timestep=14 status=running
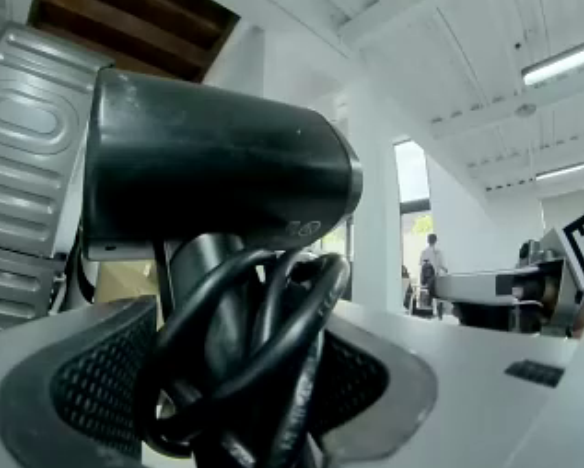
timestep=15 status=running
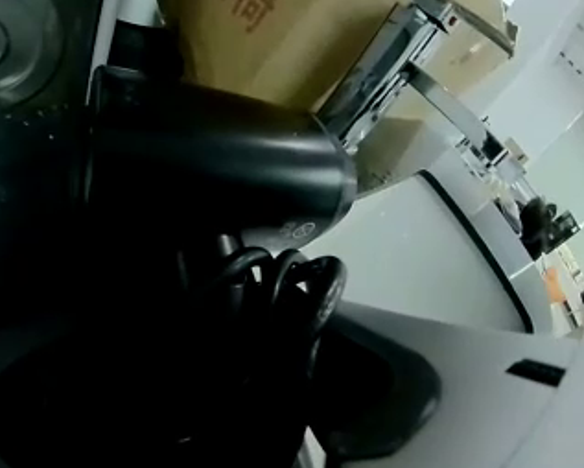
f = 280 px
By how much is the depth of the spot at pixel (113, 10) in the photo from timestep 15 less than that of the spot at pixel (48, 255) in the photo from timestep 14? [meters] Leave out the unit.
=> 0.48
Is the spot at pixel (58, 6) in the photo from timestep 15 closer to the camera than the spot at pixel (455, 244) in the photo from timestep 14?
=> yes
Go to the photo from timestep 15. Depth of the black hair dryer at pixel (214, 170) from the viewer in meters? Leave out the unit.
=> 0.10
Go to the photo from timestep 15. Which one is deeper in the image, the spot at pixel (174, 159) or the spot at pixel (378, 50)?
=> spot at pixel (378, 50)
